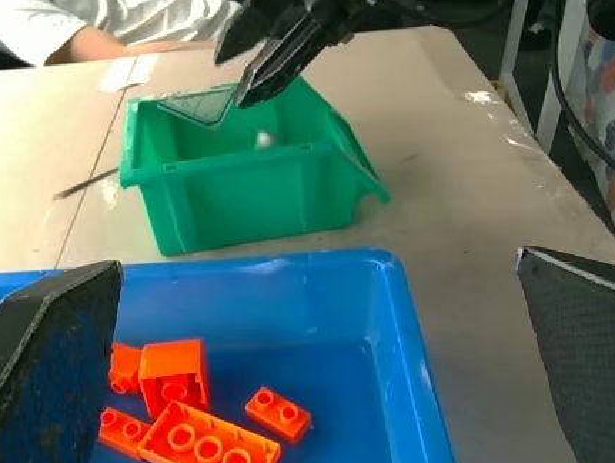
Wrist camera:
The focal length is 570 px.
Measured from the camera, is the surface at (423, 392) farther than the surface at (525, 169)?
no
Give the depth of the surface at (296, 295) relative to the camera. Use inches.
11.1 inches
Measure how far the surface at (117, 252) and the surface at (423, 392) are from each other. Use inches.
9.9 inches
Say the depth of the surface at (381, 172). Use inches.
17.6 inches
From this vantage point, how far off is the surface at (77, 335), in inches?
3.0 inches
In this picture, how far from the camera is the surface at (117, 252), in inches?
15.3 inches
Compute the depth of the surface at (50, 192) in camera coordinates. Use inches.
17.8 inches
